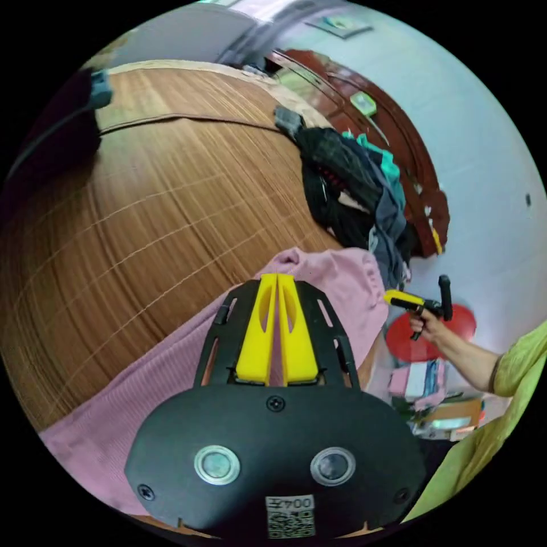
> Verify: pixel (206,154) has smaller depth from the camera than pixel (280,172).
yes
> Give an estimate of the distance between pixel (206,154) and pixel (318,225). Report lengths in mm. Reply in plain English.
Pixel (206,154) and pixel (318,225) are 359 millimeters apart.
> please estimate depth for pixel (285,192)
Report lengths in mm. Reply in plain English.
In camera coordinates, pixel (285,192) has a depth of 408 millimeters.
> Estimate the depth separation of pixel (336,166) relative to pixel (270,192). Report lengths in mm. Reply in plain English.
Taking pixel (270,192) as the reference, pixel (336,166) is farther away by 112 millimeters.
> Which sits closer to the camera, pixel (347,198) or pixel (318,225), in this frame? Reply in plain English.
Between pixel (347,198) and pixel (318,225), the one more in the foreground is pixel (318,225).
